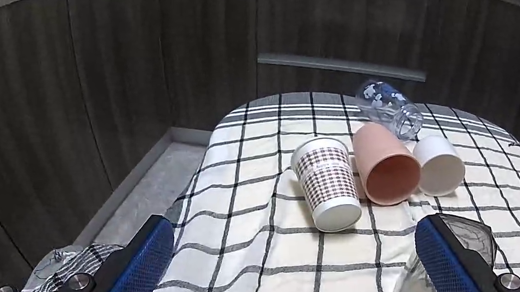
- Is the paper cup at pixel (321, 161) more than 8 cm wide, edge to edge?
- No.
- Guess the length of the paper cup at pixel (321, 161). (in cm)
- Approximately 10.6 cm.
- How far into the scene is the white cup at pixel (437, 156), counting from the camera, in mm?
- Approximately 349 mm.
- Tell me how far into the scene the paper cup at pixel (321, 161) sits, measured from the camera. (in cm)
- Approximately 33.0 cm.
